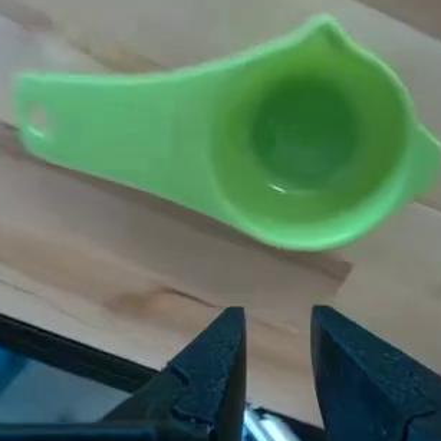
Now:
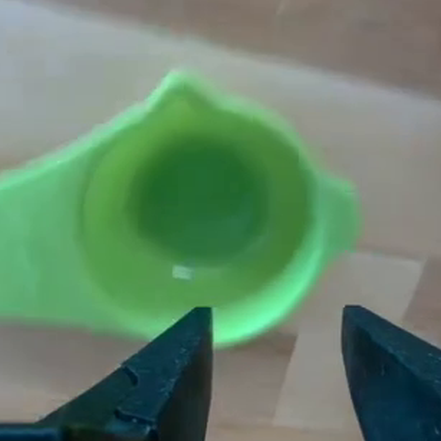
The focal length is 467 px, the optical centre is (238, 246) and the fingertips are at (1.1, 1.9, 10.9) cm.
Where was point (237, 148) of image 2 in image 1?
[351, 90]
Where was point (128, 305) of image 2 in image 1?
[234, 202]
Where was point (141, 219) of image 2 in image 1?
[254, 134]
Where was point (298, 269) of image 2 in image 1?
[368, 207]
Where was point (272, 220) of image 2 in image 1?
[359, 160]
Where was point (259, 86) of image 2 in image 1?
[380, 40]
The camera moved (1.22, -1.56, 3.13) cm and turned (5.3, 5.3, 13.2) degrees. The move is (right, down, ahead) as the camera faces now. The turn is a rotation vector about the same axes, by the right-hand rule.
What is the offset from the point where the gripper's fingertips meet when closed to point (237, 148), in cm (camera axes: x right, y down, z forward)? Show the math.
Match in image 1: (351, 90)
Lens distortion: small
Corrected for the turn = (351, 90) rotated by (-5.3, -5.3, -13.2) degrees = (272, 123)
Parallax in x = 272 − 237 = 35 px
Pixels from centre = 272 − 238 = 34 px
Depth = (focal length × move right − pixels from centre × move ahead) ÷ parallax = (467 × 1.22 − 34 × 3.13) ÷ 35 = (569.74 − 106.42) ÷ 35 = 463.32 ÷ 35 = 13.2 cm
Right of the camera = (x − centre x) × depth ÷ focal length = (237 − 238) × 13.2 ÷ 467 = 0.0 cm
Down from the camera = (y − centre y) × depth ÷ focal length = (148 − 246) × 13.2 ÷ 467 = -2.8 cm
From the fingertips = (right, down, depth) − fingertips = (0.0, -2.8, 13.2) − (1.1, 1.9, 10.9) = (-1.1, -4.7, 2.3) cm
Between the fingers? no
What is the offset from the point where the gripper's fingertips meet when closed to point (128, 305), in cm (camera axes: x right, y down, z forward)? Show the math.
Match in image 1: (234, 202)
Lens distortion: small
Corrected for the turn = (234, 202) rotated by (-5.3, -5.3, -13.2) degrees = (186, 252)
Parallax in x = 186 − 128 = 58 px
Pixels from centre = 186 − 238 = -52 px
Depth = (focal length × move right − pixels from centre × move ahead) ÷ parallax = (467 × 1.22 − (-52) × 3.13) ÷ 58 = (569.74 − (-162.76)) ÷ 58 = 732.5 ÷ 58 = 12.6 cm
Right of the camera = (x − centre x) × depth ÷ focal length = (128 − 238) × 12.6 ÷ 467 = -3.0 cm
Down from the camera = (y − centre y) × depth ÷ focal length = (305 − 246) × 12.6 ÷ 467 = 1.6 cm
From the fingertips = (right, down, depth) − fingertips = (-3.0, 1.6, 12.6) − (1.1, 1.9, 10.9) = (-4.1, -0.3, 1.7) cm
Between the fingers? no
